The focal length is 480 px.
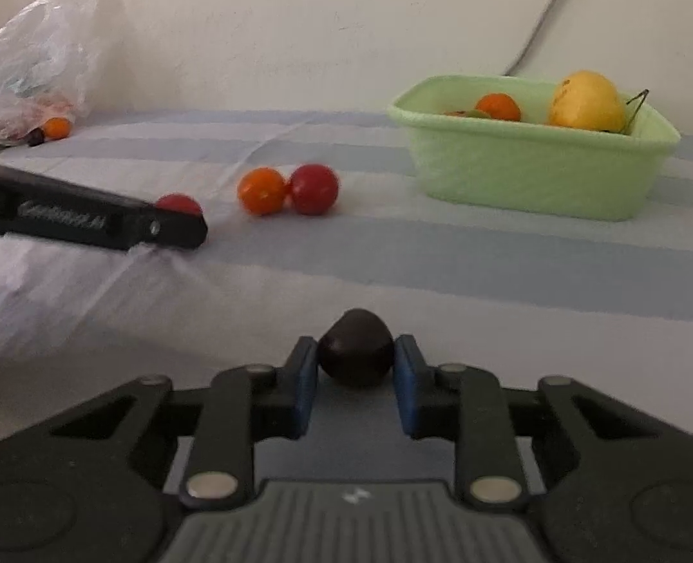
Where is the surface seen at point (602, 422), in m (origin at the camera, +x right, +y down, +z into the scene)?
(0.046, 0.027, 0.076)

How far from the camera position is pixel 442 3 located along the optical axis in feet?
1.31

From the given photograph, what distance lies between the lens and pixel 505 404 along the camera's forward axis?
0.08 metres

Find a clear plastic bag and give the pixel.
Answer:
[26, 58]

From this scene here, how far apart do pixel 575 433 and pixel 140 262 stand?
22.9 cm

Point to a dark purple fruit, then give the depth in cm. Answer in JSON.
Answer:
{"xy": [355, 348], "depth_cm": 14.0}

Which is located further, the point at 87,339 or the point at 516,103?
the point at 516,103

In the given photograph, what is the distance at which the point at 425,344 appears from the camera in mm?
179

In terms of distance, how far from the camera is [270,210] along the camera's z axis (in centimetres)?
26.7

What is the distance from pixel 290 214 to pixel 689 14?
0.43m

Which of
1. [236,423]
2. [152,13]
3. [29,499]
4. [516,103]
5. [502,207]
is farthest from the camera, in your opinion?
[152,13]

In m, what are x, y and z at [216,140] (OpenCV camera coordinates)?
(-0.116, -0.124, 0.403)

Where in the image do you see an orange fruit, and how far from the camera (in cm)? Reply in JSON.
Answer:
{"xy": [57, 127], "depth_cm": 48.0}

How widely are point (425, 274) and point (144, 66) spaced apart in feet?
1.65

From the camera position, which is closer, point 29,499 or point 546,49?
point 29,499

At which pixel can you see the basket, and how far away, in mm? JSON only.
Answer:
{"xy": [531, 169], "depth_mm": 234}

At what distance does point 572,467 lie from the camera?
6.5 cm

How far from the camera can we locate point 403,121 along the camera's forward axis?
0.803ft

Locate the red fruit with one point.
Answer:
(180, 203)

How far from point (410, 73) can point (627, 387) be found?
0.40m

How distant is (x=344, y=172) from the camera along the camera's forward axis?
32.0cm

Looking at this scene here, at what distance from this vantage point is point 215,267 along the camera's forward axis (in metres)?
0.23
